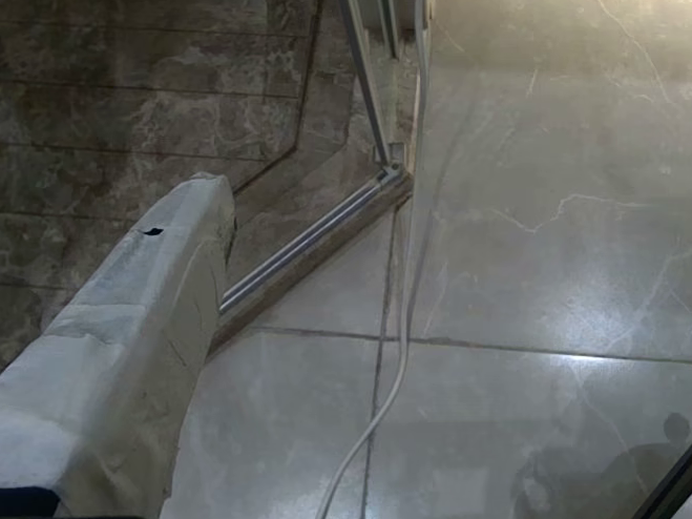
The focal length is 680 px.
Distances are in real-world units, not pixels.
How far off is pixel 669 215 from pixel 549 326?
179 mm

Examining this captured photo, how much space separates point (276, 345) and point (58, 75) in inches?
15.64

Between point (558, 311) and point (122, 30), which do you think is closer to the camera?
point (558, 311)

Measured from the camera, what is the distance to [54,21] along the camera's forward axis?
0.82m

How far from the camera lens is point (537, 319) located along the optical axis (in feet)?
2.24

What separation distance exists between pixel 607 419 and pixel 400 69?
41.9 cm

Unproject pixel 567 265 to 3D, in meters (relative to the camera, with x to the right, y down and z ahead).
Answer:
(0.229, 0.007, 0.691)

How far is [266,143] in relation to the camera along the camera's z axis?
753 millimetres

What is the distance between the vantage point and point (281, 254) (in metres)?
0.70

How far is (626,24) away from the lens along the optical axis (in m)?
0.75

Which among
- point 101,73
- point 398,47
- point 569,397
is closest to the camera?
point 569,397

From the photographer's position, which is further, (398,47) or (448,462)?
(398,47)

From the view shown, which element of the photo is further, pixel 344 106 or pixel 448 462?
pixel 344 106

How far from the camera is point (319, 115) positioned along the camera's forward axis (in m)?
0.76

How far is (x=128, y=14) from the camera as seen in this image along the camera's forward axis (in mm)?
815

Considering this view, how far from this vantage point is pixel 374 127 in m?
0.61

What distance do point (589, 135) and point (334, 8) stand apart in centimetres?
31.4

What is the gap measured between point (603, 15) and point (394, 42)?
263 mm

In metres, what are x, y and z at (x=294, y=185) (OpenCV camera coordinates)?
(-0.054, -0.078, 0.727)

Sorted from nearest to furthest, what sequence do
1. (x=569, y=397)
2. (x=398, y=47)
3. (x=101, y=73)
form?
(x=569, y=397) < (x=398, y=47) < (x=101, y=73)

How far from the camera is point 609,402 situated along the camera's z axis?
65.3 cm

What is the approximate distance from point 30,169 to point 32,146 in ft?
0.09

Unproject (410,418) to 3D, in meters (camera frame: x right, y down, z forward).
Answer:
(0.062, 0.156, 0.675)
